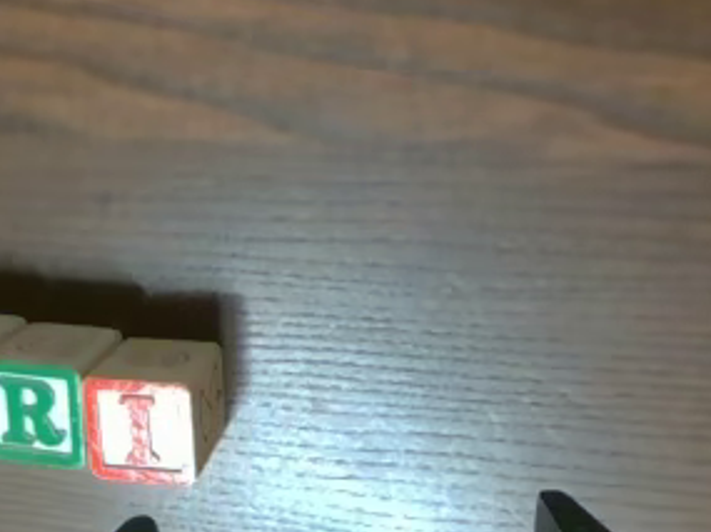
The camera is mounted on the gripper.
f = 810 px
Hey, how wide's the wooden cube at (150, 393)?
It's about 3.7 centimeters across.
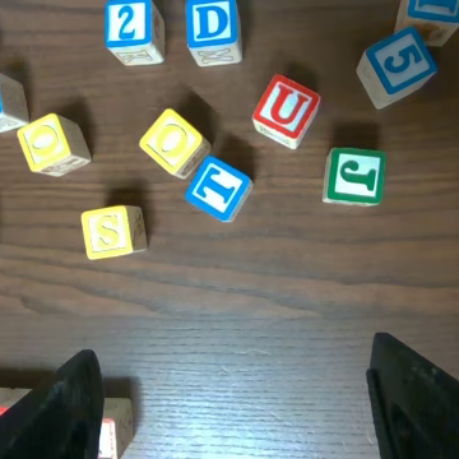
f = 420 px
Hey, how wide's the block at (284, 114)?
It's about 3.1 centimeters across.
